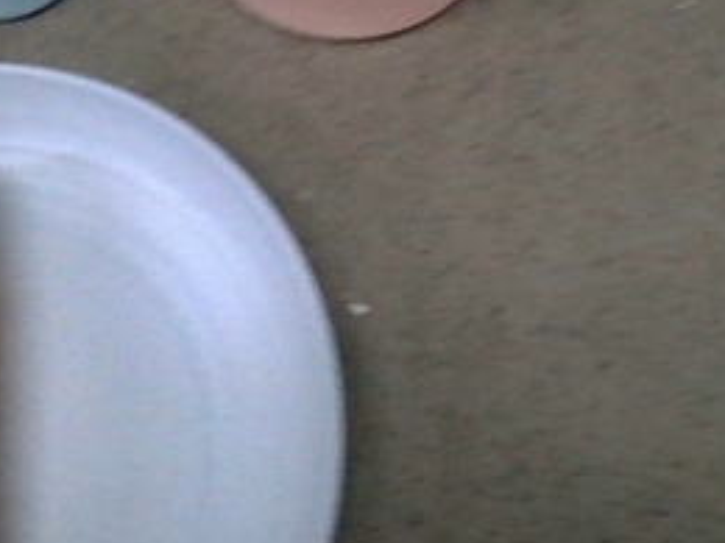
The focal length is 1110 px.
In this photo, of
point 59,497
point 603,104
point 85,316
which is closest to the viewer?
point 59,497

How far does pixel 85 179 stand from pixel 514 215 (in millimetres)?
127

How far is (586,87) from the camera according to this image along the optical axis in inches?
13.63

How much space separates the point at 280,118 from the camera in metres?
0.345

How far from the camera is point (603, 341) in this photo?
1.018 feet

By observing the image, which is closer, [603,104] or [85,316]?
[85,316]

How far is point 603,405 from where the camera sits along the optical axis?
30.3 cm

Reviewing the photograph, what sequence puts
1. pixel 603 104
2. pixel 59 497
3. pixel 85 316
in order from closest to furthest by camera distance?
pixel 59 497, pixel 85 316, pixel 603 104

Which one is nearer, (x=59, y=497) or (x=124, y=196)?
(x=59, y=497)

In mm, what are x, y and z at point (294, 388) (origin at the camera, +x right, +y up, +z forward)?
(-18, -30, 286)

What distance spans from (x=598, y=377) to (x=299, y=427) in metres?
0.084

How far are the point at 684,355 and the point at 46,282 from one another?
179 millimetres

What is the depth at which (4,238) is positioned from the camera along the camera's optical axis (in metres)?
0.320

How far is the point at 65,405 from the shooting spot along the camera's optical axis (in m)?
0.301

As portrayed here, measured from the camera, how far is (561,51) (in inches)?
13.89

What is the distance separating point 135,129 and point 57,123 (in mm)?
27

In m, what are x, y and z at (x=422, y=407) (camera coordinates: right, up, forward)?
(0.016, -0.037, 0.304)

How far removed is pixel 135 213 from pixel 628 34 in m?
0.166

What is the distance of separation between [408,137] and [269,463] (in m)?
0.113

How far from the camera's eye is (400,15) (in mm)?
339

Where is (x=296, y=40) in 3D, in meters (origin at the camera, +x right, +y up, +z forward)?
(-0.021, 0.075, 0.358)

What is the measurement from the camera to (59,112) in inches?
12.61
